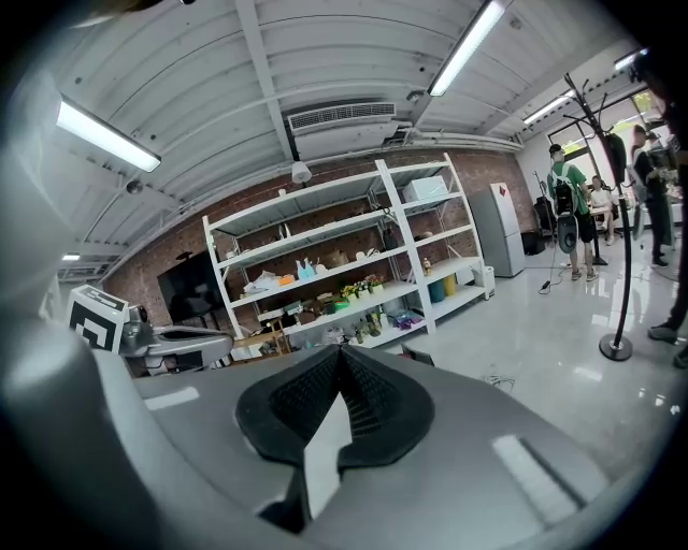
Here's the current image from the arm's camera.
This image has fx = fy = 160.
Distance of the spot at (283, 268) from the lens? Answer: 2.07 meters.
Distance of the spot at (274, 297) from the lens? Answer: 2.07 meters.
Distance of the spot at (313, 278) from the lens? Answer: 1.47 meters.
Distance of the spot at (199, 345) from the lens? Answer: 0.13 meters.
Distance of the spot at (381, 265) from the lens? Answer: 2.19 meters.
